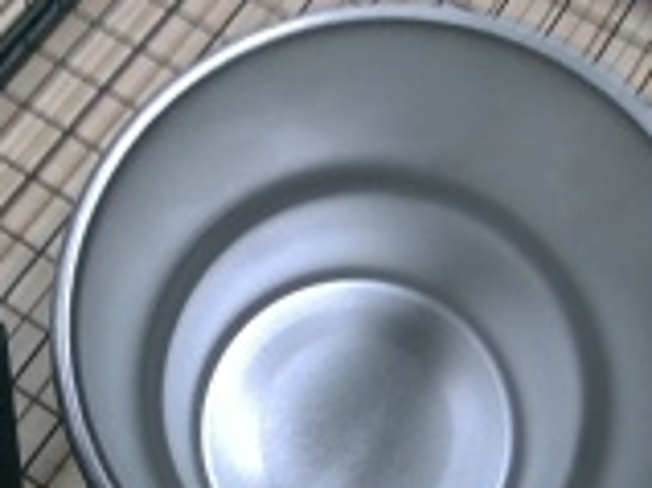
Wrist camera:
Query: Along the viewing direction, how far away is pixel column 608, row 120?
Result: about 11.3 centimetres
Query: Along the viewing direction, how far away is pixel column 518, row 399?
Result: about 14.7 centimetres
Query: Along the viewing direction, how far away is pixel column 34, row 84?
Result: about 21.3 centimetres
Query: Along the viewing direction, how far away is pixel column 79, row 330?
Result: about 10.1 centimetres
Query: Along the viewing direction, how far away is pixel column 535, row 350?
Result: about 14.5 centimetres
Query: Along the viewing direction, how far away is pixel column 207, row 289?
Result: about 13.9 centimetres
